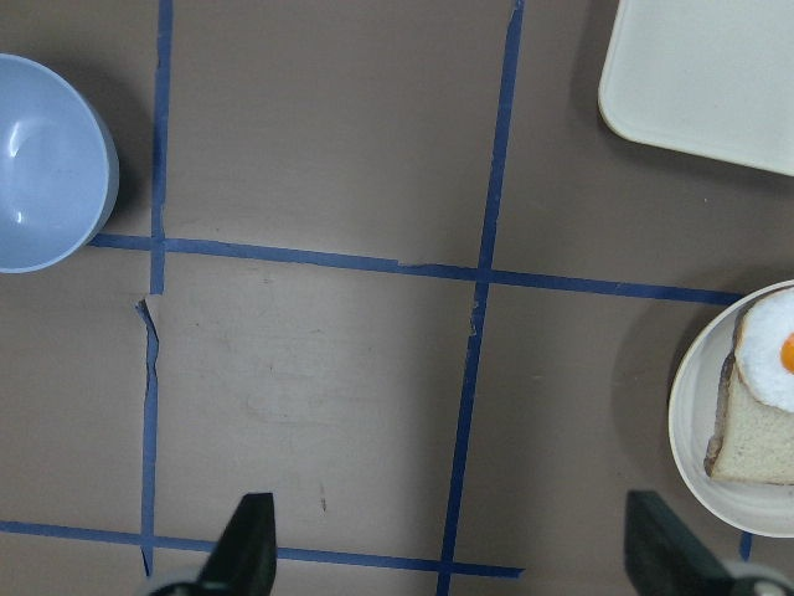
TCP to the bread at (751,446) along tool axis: 26.4 centimeters.
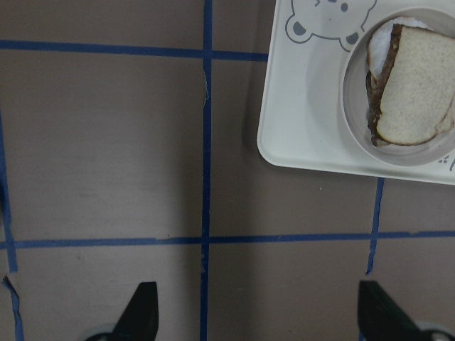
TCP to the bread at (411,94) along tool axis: 24.5 centimeters.
